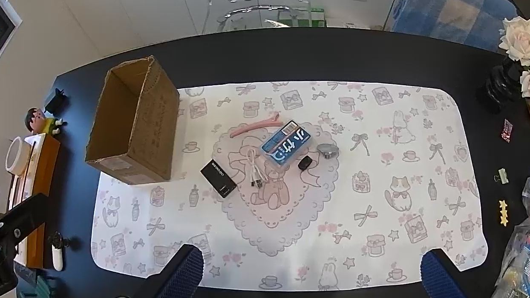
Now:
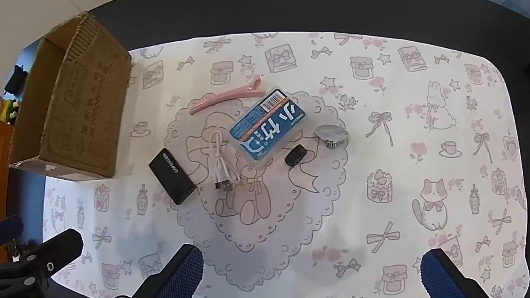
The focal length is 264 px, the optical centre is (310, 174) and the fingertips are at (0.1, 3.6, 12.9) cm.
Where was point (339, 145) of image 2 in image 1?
[333, 156]
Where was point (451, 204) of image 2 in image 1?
[414, 193]
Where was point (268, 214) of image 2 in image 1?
[287, 202]
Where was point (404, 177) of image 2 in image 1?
[378, 175]
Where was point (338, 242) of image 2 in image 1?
[335, 219]
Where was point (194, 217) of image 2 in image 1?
[235, 206]
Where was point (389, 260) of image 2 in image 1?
[371, 231]
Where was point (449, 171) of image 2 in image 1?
[411, 170]
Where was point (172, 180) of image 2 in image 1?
[219, 181]
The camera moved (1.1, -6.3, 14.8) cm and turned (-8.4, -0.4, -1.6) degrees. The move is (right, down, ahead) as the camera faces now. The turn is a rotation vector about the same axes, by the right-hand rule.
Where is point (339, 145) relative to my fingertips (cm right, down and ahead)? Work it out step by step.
Same point in image 1: (333, 156)
Lens distortion: small
With the camera's turn undone = (333, 156) rotated by (8.4, 0.4, 1.6) degrees = (336, 117)
Shift in y = 117 − 145 = -28 px
Pixels from centre = 117 − 174 = -57 px
Depth = (focal length × move down − pixels from centre × move ahead) / shift = (264 × (-6.3) − (-57) × 14.8) / (-28) = (-1663.2 − (-843.6)) / (-28) = -819.6 / (-28) = 29.3 cm
Right of the camera = (x − centre x) × depth / focal length = (339 − 310) × 29.3 / 264 = 3.2 cm
Down from the camera = (y − centre y) × depth / focal length = (145 − 174) × 29.3 / 264 = -3.2 cm
From the fingertips = (right, down, depth) − fingertips = (3.2, -3.2, 29.3) − (0.1, 3.6, 12.9) = (3.1, -6.8, 16.4) cm
Would closing now pinch that exact spot? no
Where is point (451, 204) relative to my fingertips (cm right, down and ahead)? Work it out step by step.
Same point in image 1: (414, 193)
Lens distortion: noticeable, but triangulation still works here
With the camera's turn undone = (414, 193) rotated by (8.4, 0.4, 1.6) degrees = (416, 157)
Shift in y = 157 − 204 = -47 px
Pixels from centre = 157 − 174 = -17 px
Depth = (focal length × move down − pixels from centre × move ahead) / shift = (264 × (-6.3) − (-17) × 14.8) / (-47) = (-1663.2 − (-251.6)) / (-47) = -1411.6 / (-47) = 30.0 cm
Right of the camera ≈ 17.9 cm
Down from the camera ≈ 3.9 cm
From the fingertips = (right, down, depth) − fingertips = (17.9, 3.9, 30.0) − (0.1, 3.6, 12.9) = (17.8, 0.3, 17.1) cm
Would closing now pinch that exact spot? no
